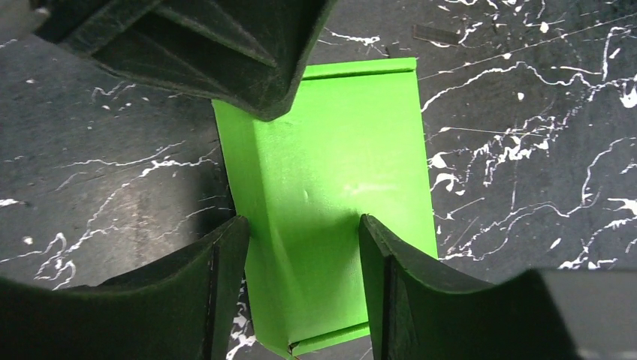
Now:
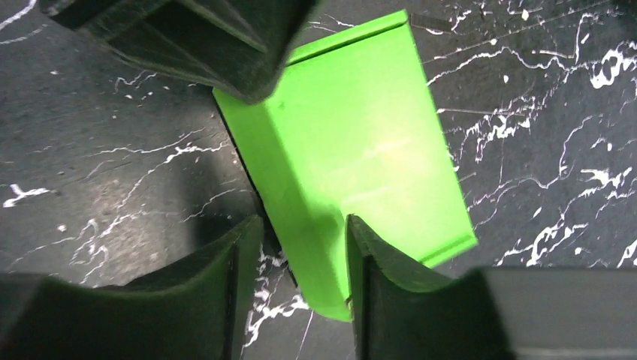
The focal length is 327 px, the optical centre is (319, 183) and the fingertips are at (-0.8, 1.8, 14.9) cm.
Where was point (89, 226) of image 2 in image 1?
[56, 239]
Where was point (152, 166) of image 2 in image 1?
[127, 180]
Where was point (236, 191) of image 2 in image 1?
[215, 209]
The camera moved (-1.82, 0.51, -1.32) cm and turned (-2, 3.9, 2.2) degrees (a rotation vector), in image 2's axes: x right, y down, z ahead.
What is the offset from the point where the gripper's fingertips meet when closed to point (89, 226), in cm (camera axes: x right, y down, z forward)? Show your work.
In image 1: (56, 239)
Lens distortion: small
With the camera's turn undone = (56, 239) rotated by (2, -3.9, -2.2) degrees = (21, 241)
Disparity in x = 21 − 89 = -68 px
Pixels from centre = 21 − 319 = -298 px
Depth = (focal length × move right − pixels from centre × move ahead) ÷ disparity = (327 × (-1.82) − (-298) × (-1.32)) ÷ (-68) = (-595.14 − 393.36) ÷ (-68) = -988.5 ÷ (-68) = 14.5 cm
Right of the camera = (x − centre x) × depth ÷ focal length = (89 − 319) × 14.5 ÷ 327 = -10.2 cm
Down from the camera = (y − centre y) × depth ÷ focal length = (226 − 183) × 14.5 ÷ 327 = 1.9 cm
From the fingertips = (right, down, depth) − fingertips = (-10.2, 1.9, 14.5) − (-0.8, 1.8, 14.9) = (-9.4, 0.1, -0.4) cm
Between the fingers? no
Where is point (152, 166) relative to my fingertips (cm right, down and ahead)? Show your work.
In image 1: (127, 180)
Lens distortion: small
With the camera's turn undone = (127, 180) rotated by (2, -3.9, -2.2) degrees = (95, 176)
Disparity in x = 95 − 152 = -57 px
Pixels from centre = 95 − 319 = -224 px
Depth = (focal length × move right − pixels from centre × move ahead) ÷ disparity = (327 × (-1.82) − (-224) × (-1.32)) ÷ (-57) = (-595.14 − 295.68) ÷ (-57) = -890.82 ÷ (-57) = 15.6 cm
Right of the camera = (x − centre x) × depth ÷ focal length = (152 − 319) × 15.6 ÷ 327 = -8.0 cm
Down from the camera = (y − centre y) × depth ÷ focal length = (166 − 183) × 15.6 ÷ 327 = -0.8 cm
From the fingertips = (right, down, depth) − fingertips = (-8.0, -0.8, 15.6) − (-0.8, 1.8, 14.9) = (-7.2, -2.6, 0.7) cm
Between the fingers? no
